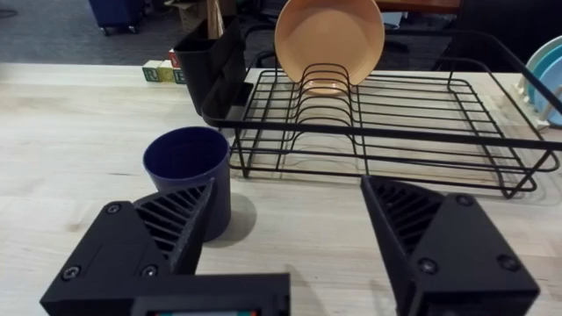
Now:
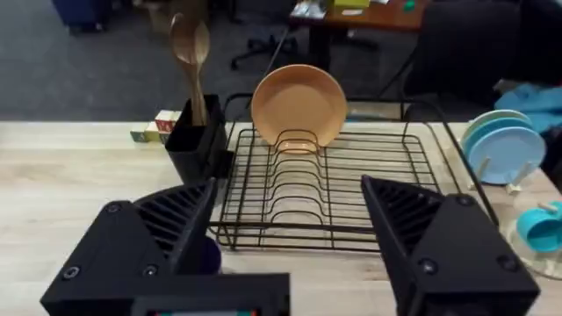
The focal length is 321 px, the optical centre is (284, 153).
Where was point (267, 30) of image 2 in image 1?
hidden
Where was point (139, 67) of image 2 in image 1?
hidden
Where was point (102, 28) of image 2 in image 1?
[134, 29]
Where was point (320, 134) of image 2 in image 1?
[352, 71]
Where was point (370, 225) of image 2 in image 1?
[412, 159]
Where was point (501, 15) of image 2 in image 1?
out of view
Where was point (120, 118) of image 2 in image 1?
hidden
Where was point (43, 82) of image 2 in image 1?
hidden
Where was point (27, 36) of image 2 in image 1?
[65, 36]
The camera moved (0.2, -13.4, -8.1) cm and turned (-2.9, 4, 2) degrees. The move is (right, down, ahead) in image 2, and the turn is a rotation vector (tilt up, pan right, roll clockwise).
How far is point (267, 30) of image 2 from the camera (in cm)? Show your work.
Same point in image 1: hidden, so can't triangulate
Depth ≈ 321.7 cm
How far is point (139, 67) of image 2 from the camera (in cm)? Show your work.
Same point in image 1: hidden, so can't triangulate
Depth ≈ 271.6 cm
